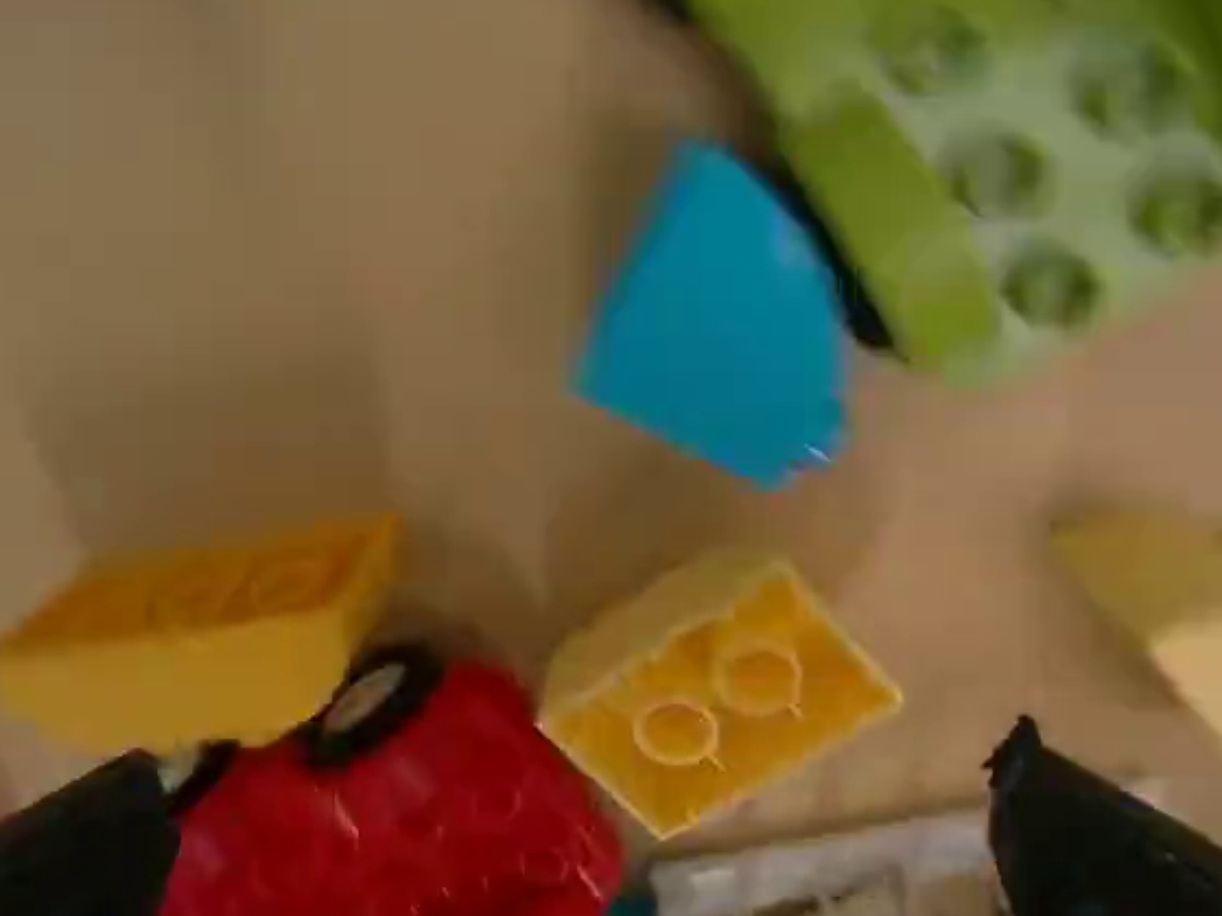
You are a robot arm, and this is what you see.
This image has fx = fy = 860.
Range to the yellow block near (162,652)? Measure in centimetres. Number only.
12.6

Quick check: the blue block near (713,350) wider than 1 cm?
Yes

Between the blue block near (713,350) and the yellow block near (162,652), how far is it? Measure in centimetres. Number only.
9.1

